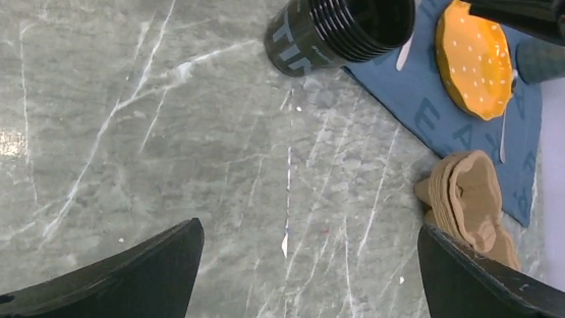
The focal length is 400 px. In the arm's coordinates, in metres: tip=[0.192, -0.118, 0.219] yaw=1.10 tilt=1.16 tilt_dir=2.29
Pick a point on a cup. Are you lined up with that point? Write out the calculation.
Cup: pixel (320, 32)
Going straight down, the gripper lands at: (140, 232)
Gap right in the picture ≈ 0.095 m
Gap up in the picture ≈ 0.161 m
Picture right, in the arm's axes = (cos(yaw), sin(yaw)) = (cos(1.10), sin(1.10)) = (0.454, 0.891)
Picture up, in the arm's axes = (-sin(yaw), cos(yaw)) = (-0.891, 0.454)
Move = gap right × picture right + gap up × picture up = 0.095 × (0.454, 0.891) + 0.161 × (-0.891, 0.454) = (-0.100, 0.158) m
Target = tip + move = (0.192, -0.118) + (-0.100, 0.158) = (0.092, 0.040) m
Length of the move = √((-0.100)² + 0.158²) = 0.187 m
Lined up (within 0.02 m)? 0.187 ≥ 0.02, so no
